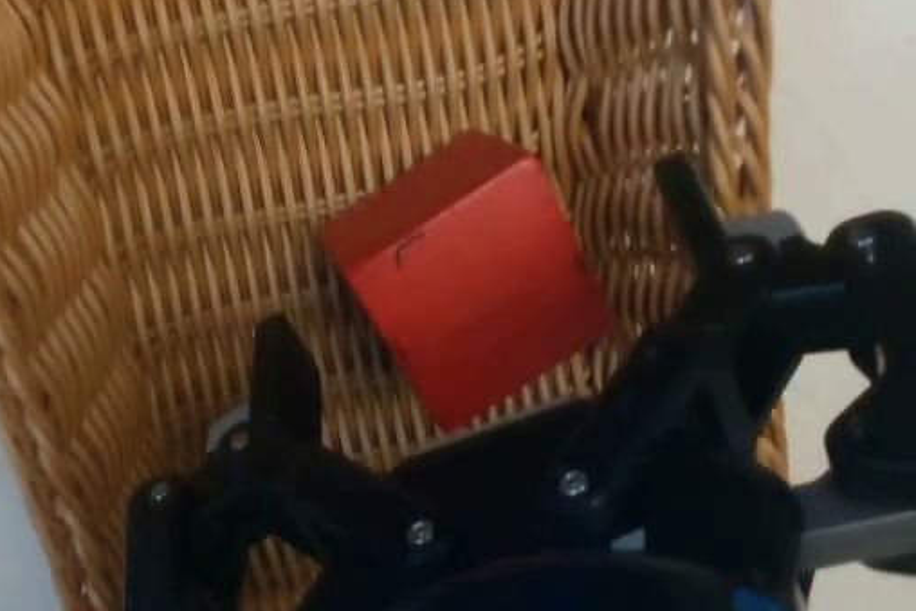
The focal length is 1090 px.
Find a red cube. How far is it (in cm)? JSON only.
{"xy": [475, 278], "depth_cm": 24.7}
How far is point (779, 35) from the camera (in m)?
0.301
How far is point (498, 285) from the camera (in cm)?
24.9
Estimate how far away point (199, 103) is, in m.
0.279
